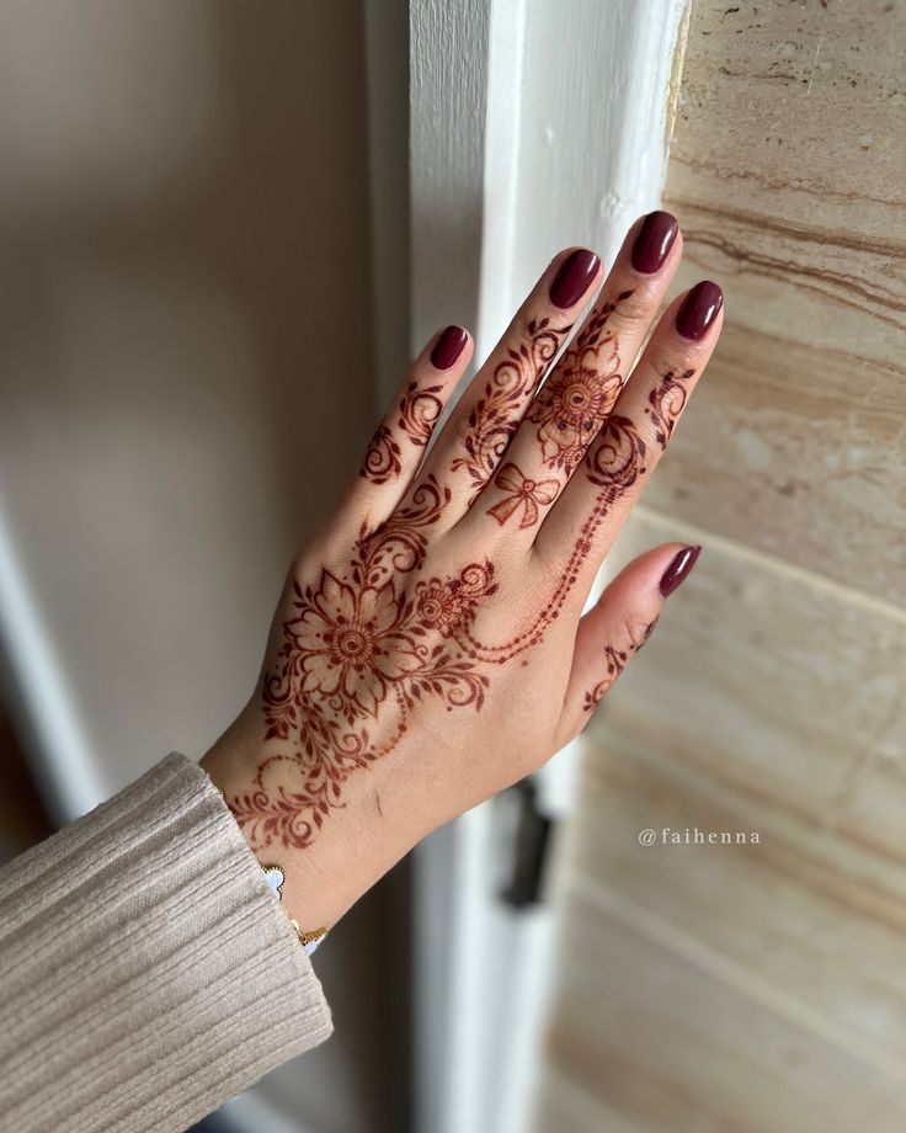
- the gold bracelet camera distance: 31.5 cm
